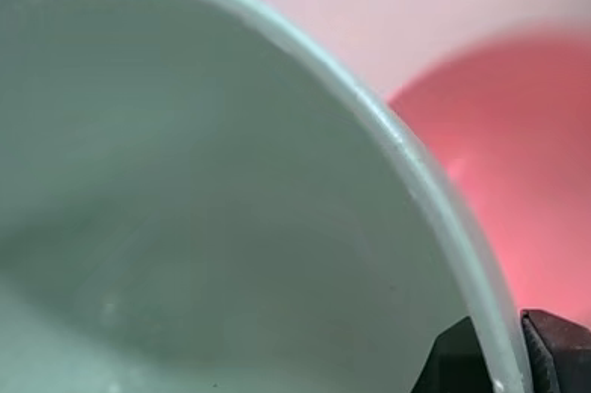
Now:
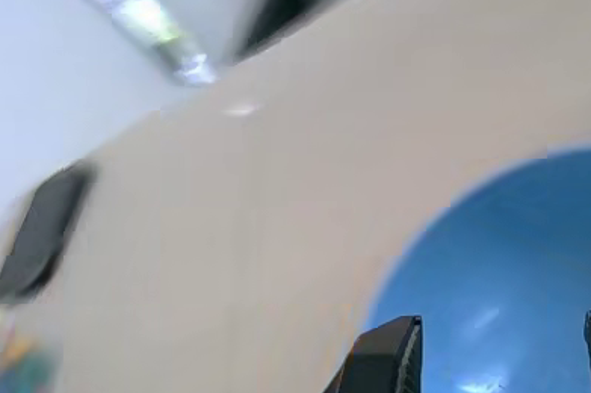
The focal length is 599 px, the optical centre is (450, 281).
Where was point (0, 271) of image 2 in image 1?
out of view
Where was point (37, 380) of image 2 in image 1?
out of view
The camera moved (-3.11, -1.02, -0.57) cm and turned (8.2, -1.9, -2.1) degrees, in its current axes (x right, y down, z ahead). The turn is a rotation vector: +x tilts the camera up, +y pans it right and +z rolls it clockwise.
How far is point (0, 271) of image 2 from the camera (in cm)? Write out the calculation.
Same point in image 1: out of view, so can't triangulate
Estimated depth ≈ 62.9 cm
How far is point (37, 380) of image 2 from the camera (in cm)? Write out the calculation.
Same point in image 1: out of view, so can't triangulate
Estimated depth ≈ 44.3 cm
